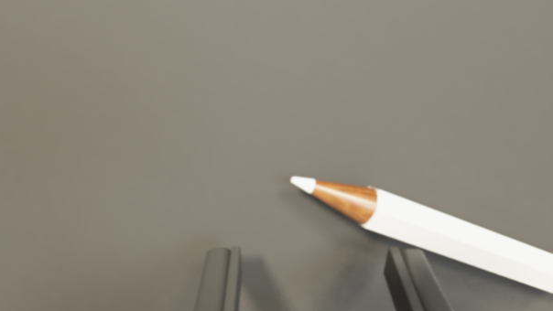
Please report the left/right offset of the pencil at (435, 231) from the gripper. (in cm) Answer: From here, 2.7cm to the right.
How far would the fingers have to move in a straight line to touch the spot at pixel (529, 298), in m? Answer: It measures 0.074m.
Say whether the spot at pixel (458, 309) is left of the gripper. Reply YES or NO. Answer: NO
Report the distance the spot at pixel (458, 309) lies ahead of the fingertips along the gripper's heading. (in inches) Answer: It's 0.4in.
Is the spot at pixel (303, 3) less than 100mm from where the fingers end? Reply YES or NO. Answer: YES
